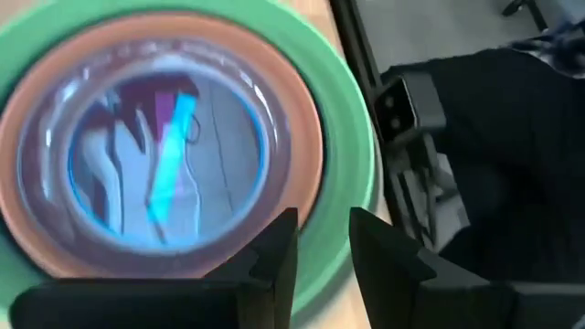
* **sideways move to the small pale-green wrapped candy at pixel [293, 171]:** no small pale-green wrapped candy visible
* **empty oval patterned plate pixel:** no empty oval patterned plate in view
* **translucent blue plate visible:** yes
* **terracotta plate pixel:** [292, 119]
